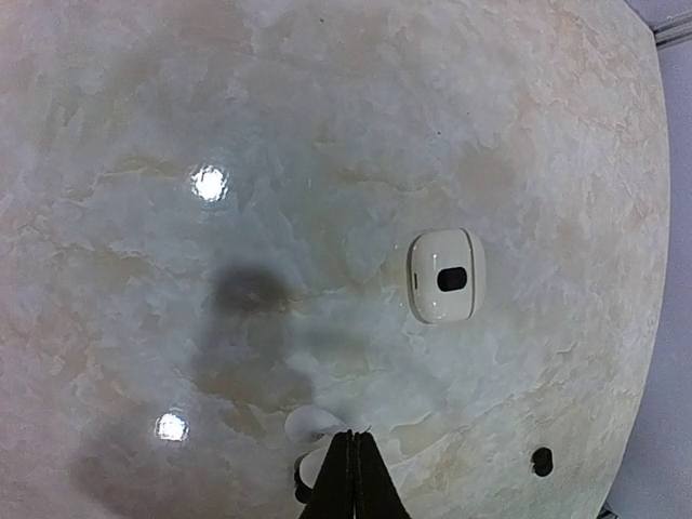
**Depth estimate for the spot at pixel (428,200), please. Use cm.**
21.3 centimetres

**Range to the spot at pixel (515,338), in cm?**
24.1 centimetres

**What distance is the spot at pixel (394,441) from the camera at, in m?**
0.212 metres

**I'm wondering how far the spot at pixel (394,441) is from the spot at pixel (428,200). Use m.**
0.151 metres

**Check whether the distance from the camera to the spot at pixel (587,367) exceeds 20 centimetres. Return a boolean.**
True

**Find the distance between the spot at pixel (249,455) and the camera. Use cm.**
18.3 centimetres

